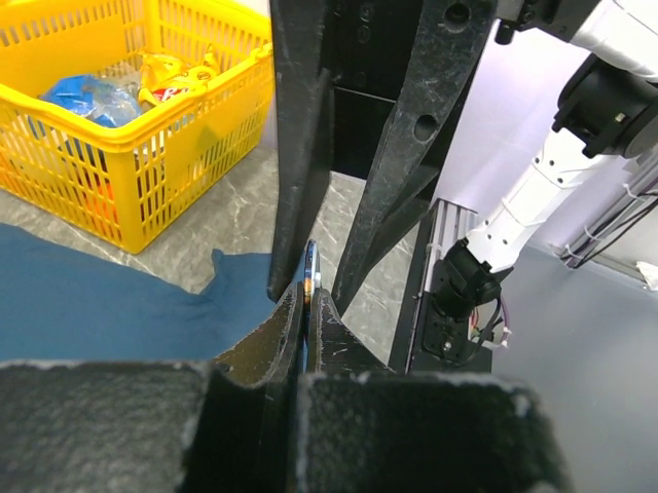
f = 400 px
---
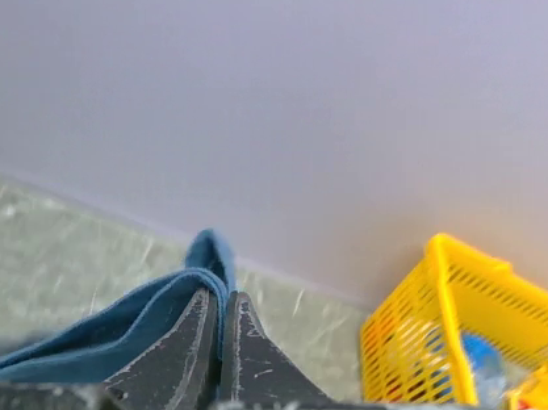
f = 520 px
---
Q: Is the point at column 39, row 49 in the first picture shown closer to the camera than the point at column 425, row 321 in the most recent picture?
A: Yes
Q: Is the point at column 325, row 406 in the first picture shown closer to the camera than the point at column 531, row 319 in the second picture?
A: Yes
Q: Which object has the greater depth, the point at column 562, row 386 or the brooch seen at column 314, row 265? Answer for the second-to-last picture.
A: The point at column 562, row 386
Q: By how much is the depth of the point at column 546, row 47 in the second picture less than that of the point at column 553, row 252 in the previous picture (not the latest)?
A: 23.6 centimeters
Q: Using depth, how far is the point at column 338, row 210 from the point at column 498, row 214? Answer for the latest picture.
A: 24.3 centimeters
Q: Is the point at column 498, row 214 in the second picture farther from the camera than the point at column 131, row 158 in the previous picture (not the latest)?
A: Yes
